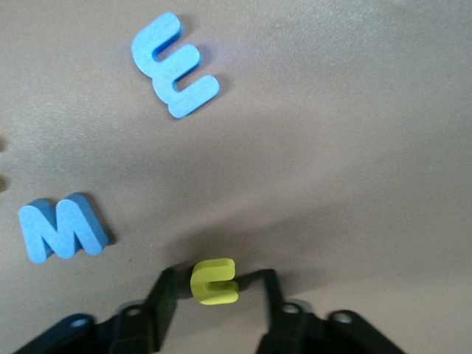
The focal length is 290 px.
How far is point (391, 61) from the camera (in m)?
0.120
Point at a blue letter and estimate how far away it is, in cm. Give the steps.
Location: (68, 228)
Edge pixels: (24, 234), (98, 221)
Size in the image = √((98 - 24)² + (234 - 221)²) = 75 px
True size ≈ 3.6 cm
Distance = focal length × true size / size in the image = 290 × 3.6 / 75 = 13.9 cm
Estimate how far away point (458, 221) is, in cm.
14.2
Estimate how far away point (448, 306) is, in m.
0.158
